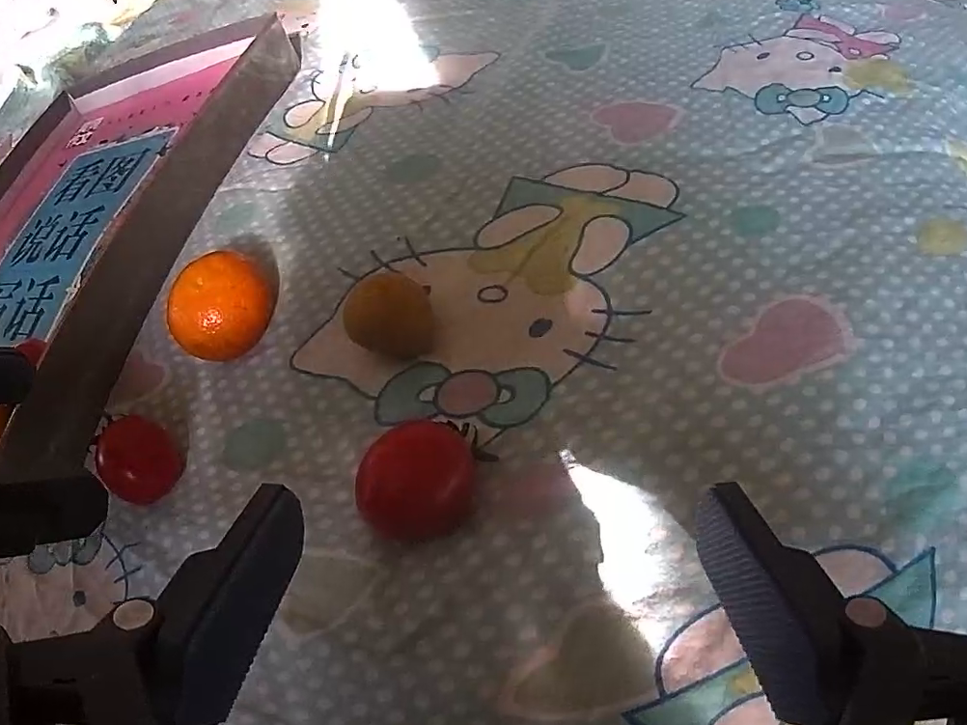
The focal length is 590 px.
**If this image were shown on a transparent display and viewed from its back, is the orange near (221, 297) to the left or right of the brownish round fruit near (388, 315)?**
right

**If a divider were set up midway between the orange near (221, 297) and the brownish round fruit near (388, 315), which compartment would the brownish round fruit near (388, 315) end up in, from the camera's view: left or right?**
right

